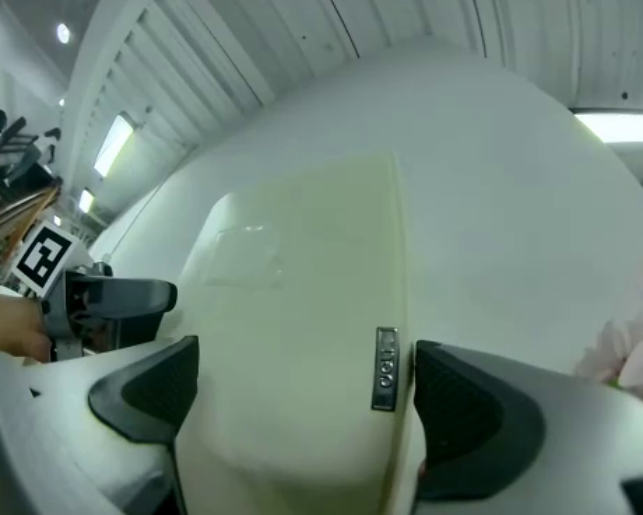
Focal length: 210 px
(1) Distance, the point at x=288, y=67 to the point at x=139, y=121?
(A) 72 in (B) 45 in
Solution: (A)
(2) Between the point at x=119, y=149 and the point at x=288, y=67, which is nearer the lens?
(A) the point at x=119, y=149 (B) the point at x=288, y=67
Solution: (B)
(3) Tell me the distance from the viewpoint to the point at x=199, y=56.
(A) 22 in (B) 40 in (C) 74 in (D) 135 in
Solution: (B)
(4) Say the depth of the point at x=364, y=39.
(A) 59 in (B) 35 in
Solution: (B)
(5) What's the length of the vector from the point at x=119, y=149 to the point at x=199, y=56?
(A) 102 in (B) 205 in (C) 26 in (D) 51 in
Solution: (D)
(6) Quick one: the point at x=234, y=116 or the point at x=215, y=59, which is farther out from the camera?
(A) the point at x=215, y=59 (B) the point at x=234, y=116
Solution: (B)
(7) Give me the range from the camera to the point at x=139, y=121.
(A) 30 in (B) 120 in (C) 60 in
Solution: (C)
